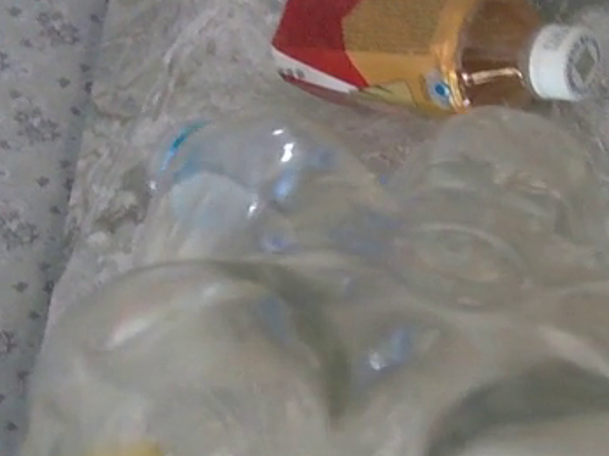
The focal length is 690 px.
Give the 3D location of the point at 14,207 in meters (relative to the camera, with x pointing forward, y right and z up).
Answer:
(0.763, -0.304, 0.022)

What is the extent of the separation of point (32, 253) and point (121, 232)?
0.192 meters

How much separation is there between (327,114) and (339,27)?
10.3 cm

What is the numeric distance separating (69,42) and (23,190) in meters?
0.177

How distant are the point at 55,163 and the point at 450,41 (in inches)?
23.95

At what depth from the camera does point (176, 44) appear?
628mm

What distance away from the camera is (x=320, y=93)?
38.5cm

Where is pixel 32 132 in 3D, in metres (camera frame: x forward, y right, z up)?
(0.779, -0.292, 0.104)

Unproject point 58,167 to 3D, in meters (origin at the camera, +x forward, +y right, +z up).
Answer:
(0.795, -0.270, 0.068)

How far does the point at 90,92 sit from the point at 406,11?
0.589 meters

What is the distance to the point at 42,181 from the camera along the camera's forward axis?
30.88 inches

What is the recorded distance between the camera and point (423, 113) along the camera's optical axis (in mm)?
324

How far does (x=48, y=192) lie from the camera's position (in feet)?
2.580

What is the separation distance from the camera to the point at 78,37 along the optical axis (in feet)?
2.677

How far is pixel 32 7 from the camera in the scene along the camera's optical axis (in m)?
0.785

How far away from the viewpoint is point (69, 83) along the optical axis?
0.808 meters

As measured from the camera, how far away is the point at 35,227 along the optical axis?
2.548 ft

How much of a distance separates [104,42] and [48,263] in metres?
0.248
